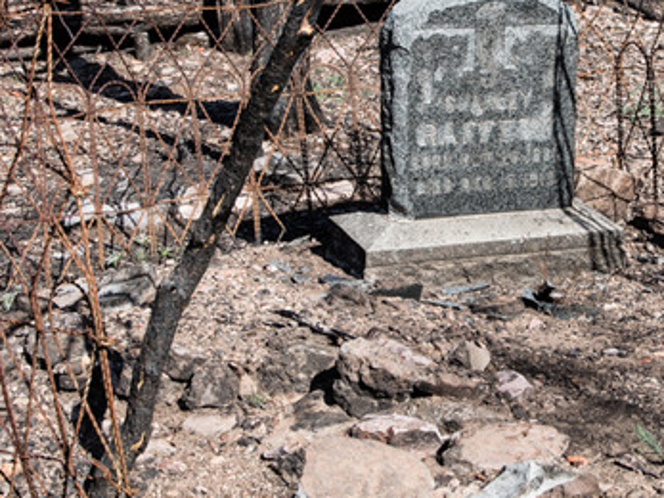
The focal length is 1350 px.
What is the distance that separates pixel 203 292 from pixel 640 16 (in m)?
5.23

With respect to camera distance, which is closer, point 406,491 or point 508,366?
point 406,491

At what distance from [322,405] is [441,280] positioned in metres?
1.36

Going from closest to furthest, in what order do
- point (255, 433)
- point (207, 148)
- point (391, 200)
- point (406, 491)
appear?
point (406, 491), point (255, 433), point (391, 200), point (207, 148)

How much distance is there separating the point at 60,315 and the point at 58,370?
0.47m

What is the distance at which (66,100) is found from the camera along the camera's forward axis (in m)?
9.11

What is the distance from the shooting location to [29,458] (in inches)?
184

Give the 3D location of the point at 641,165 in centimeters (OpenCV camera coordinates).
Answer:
(183, -49, 783)

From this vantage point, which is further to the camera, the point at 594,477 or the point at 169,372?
the point at 169,372

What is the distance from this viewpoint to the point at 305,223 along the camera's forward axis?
7181 mm

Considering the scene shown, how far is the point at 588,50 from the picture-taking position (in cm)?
982

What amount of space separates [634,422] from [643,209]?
8.02ft

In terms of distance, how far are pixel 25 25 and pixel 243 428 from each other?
511cm

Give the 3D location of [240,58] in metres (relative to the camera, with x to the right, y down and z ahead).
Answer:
(-0.62, -1.29, 9.21)

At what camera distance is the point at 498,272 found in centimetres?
631

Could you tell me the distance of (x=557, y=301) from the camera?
6.07 m

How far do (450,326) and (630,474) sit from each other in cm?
156

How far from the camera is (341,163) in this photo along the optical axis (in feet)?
25.5

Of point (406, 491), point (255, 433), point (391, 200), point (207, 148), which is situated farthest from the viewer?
point (207, 148)

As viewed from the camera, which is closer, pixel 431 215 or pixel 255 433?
pixel 255 433

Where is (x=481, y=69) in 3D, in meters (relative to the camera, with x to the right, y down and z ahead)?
(0.71, -0.85, 6.38)

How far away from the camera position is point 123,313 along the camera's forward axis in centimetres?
575

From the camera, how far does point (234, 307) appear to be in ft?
19.4
